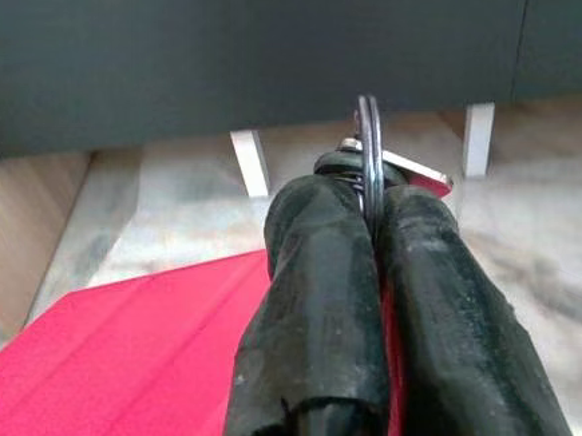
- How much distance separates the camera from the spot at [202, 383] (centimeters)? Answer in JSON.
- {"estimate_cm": 26.3}
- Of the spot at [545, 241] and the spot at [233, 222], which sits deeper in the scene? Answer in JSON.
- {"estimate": "spot at [233, 222]"}
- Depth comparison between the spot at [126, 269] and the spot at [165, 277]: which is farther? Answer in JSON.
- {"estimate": "spot at [126, 269]"}
